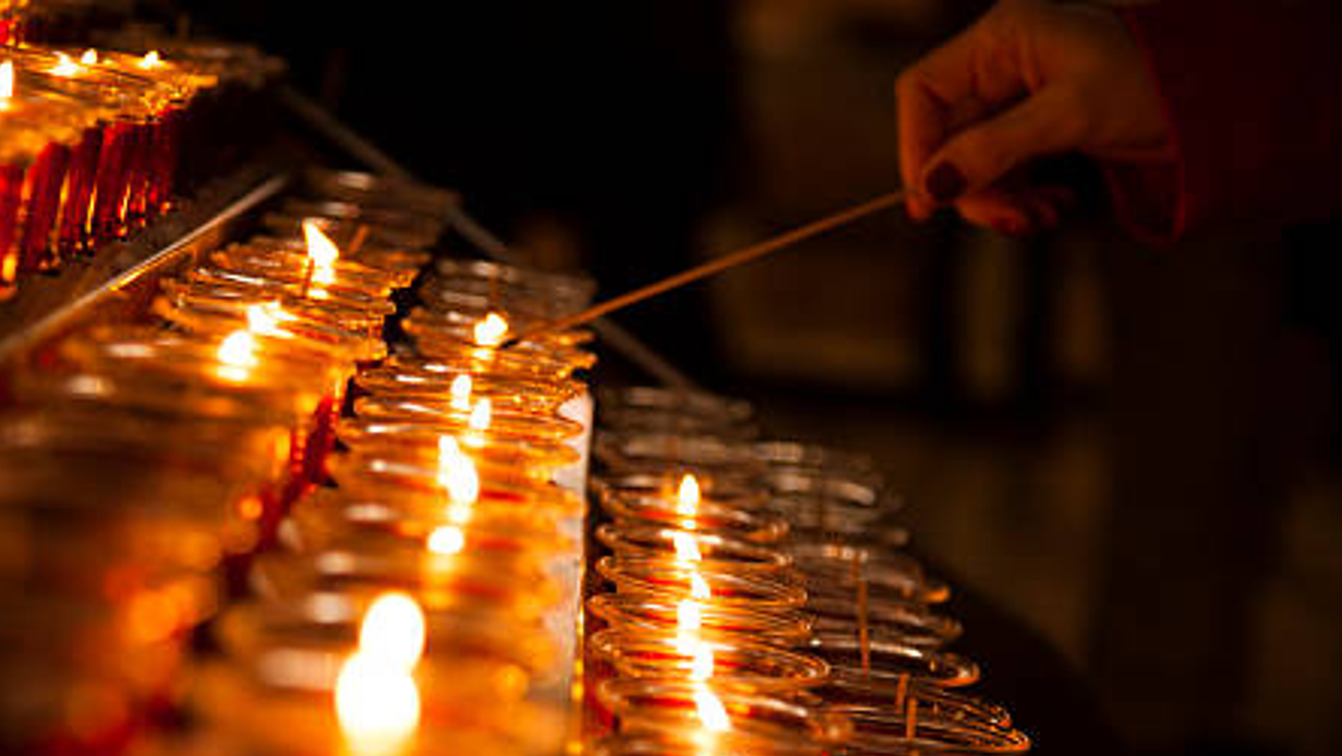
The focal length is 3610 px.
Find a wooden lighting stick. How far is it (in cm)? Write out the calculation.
Pixel: (711, 267)
Edges: (503, 346), (905, 195)
Apparent size = √((905 − 503)² + (346 − 195)²) = 429 px
True size ≈ 19.0 cm
Distance = focal length × true size ÷ apparent size = 3610 × 19.0 ÷ 429 = 159.9 cm
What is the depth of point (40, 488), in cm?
99.2
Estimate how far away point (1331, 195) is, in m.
1.672
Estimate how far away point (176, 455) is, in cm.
104.6
